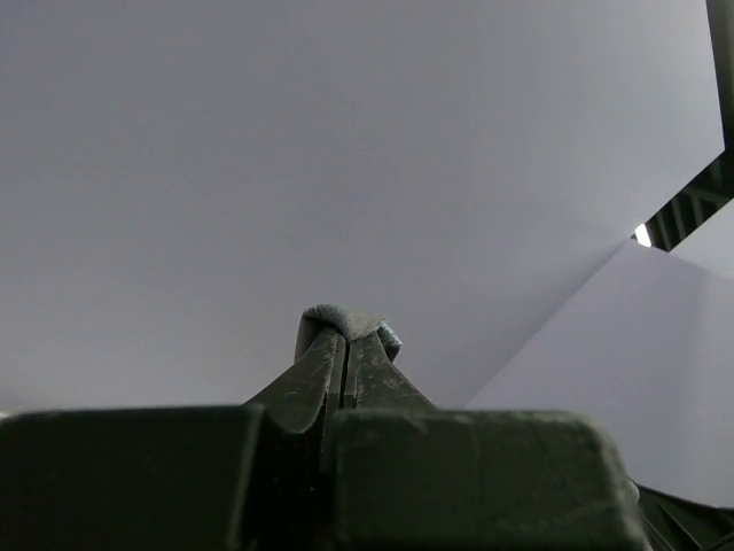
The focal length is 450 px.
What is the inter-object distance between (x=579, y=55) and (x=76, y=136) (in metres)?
0.723

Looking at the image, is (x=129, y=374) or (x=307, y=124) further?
(x=129, y=374)

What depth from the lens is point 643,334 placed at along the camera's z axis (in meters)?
0.883

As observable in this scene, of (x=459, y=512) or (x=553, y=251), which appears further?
(x=553, y=251)

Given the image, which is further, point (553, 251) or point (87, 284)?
point (553, 251)

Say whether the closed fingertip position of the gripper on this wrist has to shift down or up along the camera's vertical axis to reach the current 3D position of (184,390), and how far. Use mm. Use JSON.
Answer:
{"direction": "down", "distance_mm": 156}

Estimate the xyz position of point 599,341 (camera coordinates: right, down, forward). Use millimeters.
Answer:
(477, 124, 930)

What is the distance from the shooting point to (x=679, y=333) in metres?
0.845

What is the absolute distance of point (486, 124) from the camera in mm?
700

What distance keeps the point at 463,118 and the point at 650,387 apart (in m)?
0.602

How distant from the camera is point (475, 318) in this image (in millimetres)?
908

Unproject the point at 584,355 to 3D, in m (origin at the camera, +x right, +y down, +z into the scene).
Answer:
(0.447, 0.153, 0.932)

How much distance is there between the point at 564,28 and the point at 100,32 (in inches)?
24.64

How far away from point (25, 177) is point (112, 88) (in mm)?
140

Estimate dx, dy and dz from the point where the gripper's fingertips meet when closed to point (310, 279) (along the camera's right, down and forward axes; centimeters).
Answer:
(-8.9, -2.0, 55.8)

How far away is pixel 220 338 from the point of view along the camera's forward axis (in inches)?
27.14

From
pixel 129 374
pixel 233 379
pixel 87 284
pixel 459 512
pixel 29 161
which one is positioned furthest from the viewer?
pixel 233 379

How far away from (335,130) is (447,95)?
178mm

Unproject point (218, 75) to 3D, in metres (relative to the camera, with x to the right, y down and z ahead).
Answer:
(-0.178, -0.243, 0.523)

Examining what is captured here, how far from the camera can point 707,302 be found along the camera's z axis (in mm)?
844

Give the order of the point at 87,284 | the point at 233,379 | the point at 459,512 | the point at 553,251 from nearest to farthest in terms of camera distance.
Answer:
the point at 459,512 < the point at 87,284 < the point at 233,379 < the point at 553,251

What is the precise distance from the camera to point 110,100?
494 millimetres

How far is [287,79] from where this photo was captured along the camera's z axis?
1.819 ft

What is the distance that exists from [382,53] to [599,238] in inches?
24.88

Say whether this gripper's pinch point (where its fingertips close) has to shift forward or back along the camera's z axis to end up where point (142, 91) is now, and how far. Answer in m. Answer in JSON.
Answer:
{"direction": "forward", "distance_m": 0.352}

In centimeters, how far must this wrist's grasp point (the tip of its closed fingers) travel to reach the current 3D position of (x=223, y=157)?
48.9

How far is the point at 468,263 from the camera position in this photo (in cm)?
82.9
